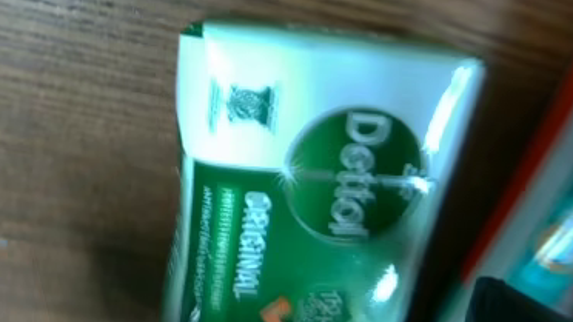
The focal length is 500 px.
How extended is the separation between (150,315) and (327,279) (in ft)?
0.203

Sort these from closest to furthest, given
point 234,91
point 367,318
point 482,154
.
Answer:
point 234,91
point 367,318
point 482,154

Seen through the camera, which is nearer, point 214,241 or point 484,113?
point 214,241

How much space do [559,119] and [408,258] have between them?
0.154 feet

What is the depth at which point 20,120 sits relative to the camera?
11.7 centimetres

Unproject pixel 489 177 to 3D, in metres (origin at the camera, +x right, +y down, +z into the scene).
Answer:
(0.052, 0.004, 0.137)

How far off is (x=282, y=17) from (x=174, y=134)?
0.039m

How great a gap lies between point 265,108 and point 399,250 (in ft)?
0.136

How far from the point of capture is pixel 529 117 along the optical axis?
131mm

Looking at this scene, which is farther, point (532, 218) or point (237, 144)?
point (532, 218)

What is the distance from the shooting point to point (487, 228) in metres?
0.132

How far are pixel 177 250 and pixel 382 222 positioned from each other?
0.145 ft

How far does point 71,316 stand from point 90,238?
1.06 inches

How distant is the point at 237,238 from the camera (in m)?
0.102

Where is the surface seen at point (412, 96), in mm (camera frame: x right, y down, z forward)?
(23, -12, 96)

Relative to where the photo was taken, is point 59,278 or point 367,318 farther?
point 59,278

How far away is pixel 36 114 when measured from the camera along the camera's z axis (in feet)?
0.383

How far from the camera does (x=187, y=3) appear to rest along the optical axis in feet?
0.365

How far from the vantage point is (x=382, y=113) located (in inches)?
3.80

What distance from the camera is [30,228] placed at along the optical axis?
12.8 cm

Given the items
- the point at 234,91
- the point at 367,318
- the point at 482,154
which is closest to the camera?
the point at 234,91

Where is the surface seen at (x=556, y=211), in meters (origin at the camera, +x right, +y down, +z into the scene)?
(0.060, 0.011, 0.120)

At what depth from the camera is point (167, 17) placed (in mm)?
112
